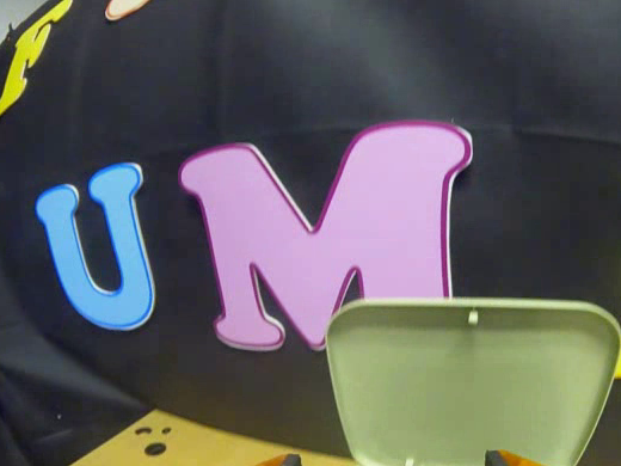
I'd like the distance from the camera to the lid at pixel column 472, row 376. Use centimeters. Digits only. 20.3
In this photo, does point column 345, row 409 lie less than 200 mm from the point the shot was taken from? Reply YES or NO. NO.
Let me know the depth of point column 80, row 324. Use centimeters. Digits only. 67.8
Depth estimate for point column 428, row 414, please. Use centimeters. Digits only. 22.4
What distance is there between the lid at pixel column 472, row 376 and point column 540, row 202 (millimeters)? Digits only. 213
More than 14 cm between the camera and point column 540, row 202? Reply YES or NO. YES.
